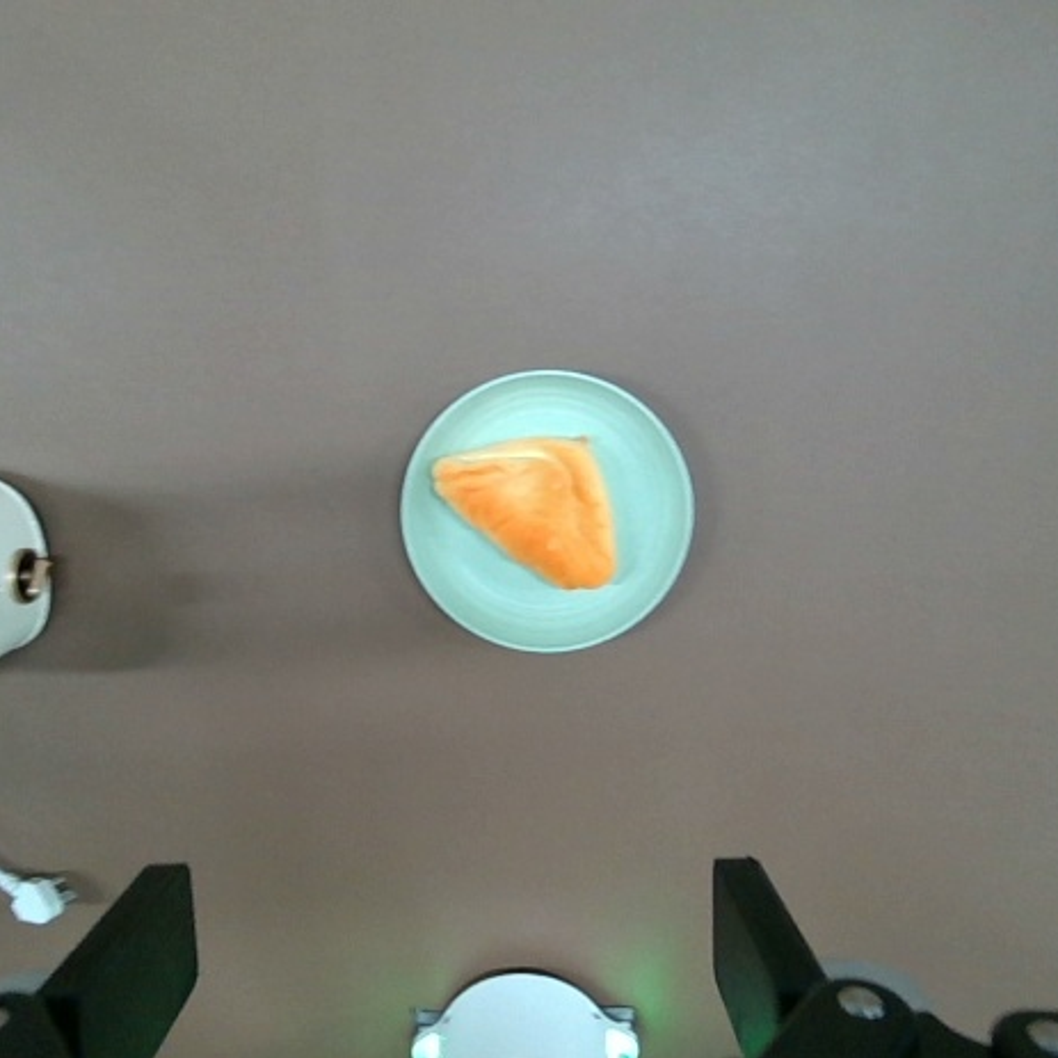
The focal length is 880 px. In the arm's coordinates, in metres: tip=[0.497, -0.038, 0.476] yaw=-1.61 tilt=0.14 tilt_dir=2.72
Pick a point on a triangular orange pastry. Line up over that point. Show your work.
Triangular orange pastry: at (531, 492)
Spot straight below the gripper: (539, 457)
Offset right in the picture ≈ -0.006 m
Offset up in the picture ≈ -0.021 m
Picture right, in the arm's axes = (cos(yaw), sin(yaw)) = (cos(-1.61), sin(-1.61)) = (-0.039, -0.999)
Picture up, in the arm's axes = (-sin(yaw), cos(yaw)) = (0.999, -0.039)
Move = offset right * picture right + offset up * picture up = -0.006 * (-0.039, -0.999) + (-0.021) * (0.999, -0.039) = (-0.021, 0.007) m
Target = tip + move = (0.497, -0.038) + (-0.021, 0.007) = (0.476, -0.031) m
Distance to move = sqrt((-0.021)^2 + 0.007^2) = 0.022 m
Lined up before moving (within 0.02 m)? 0.022 >= 0.02, so no
